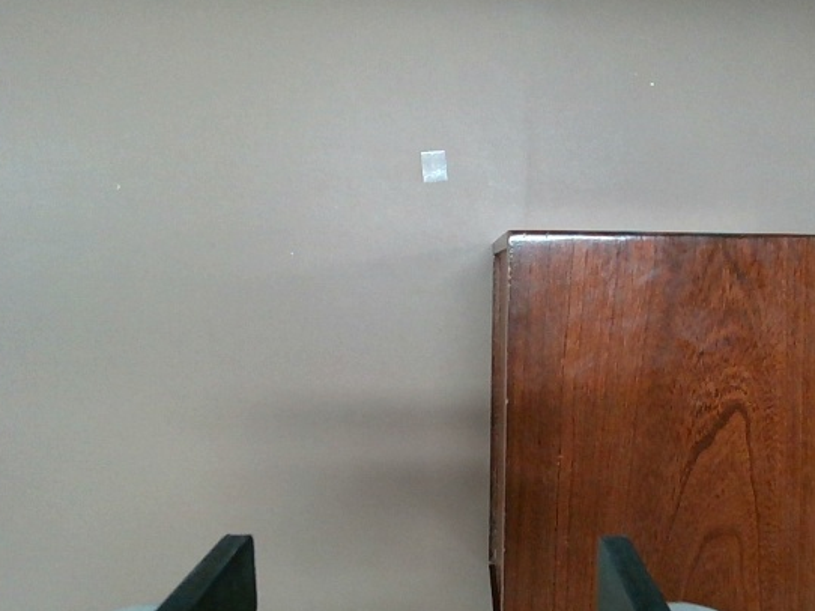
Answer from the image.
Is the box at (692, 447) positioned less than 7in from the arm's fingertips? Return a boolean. false
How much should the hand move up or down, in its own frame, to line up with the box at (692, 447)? down 1.4in
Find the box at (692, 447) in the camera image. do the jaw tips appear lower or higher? lower
